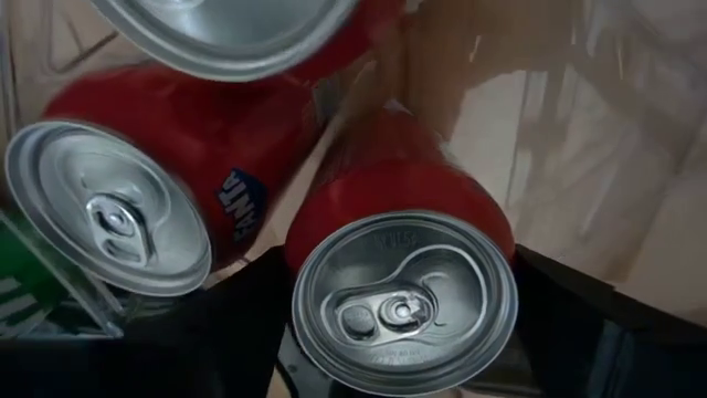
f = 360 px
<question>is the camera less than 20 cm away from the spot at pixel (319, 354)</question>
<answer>yep</answer>
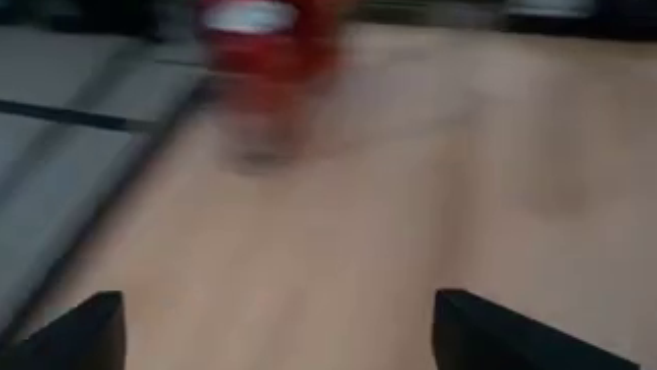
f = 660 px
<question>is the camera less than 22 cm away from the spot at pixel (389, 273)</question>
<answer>nope</answer>
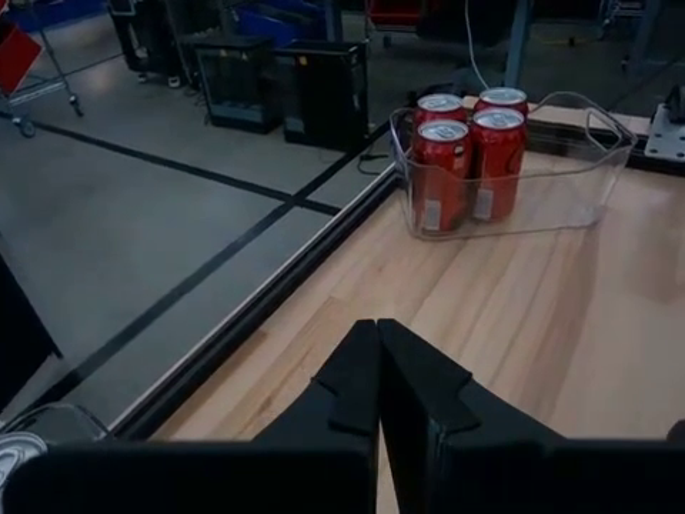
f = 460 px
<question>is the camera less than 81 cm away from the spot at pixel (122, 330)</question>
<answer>nope</answer>
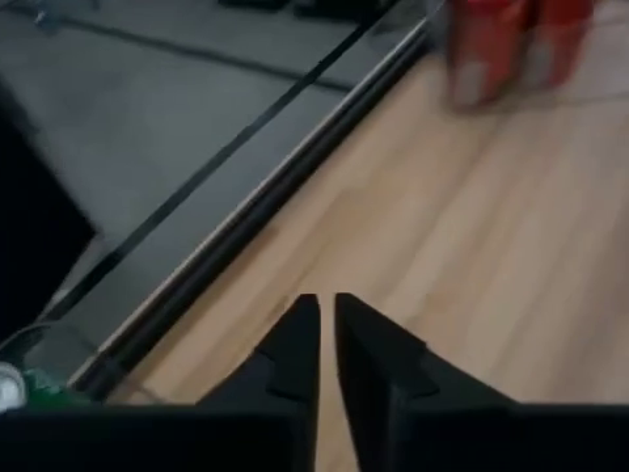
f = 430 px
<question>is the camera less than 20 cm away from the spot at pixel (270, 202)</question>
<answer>nope</answer>
